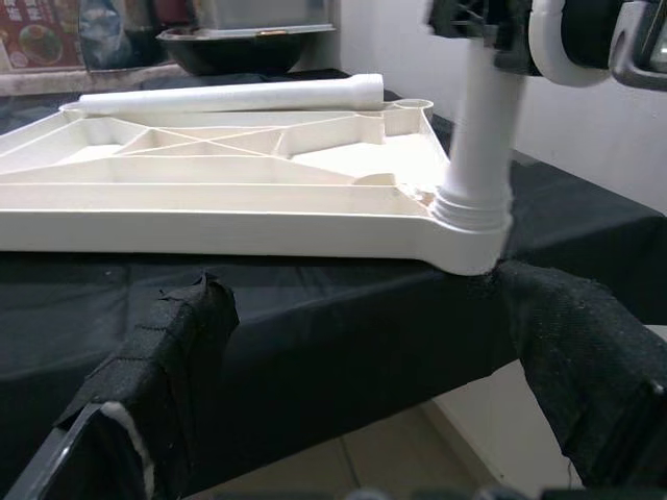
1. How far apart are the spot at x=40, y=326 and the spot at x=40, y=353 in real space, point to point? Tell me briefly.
2.7 centimetres or so.
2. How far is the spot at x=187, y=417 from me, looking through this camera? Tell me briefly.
The depth is 7.6 centimetres.
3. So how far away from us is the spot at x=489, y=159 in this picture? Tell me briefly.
Depth: 27.3 centimetres.
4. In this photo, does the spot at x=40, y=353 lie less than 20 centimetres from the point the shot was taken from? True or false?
false
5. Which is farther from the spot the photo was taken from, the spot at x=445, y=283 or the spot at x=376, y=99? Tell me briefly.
It would be the spot at x=376, y=99.
